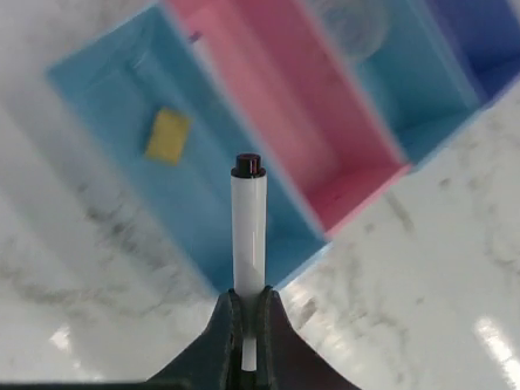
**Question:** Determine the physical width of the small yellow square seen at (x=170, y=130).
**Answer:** Around 22 mm across.

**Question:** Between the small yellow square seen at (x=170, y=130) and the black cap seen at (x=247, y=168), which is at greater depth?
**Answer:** The more distant is the small yellow square.

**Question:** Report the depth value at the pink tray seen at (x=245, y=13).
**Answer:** It's 320 mm away.

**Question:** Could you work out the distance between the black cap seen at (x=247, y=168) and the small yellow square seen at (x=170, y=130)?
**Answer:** That's roughly 193 mm.

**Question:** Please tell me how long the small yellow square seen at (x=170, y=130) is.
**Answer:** About 34 mm.

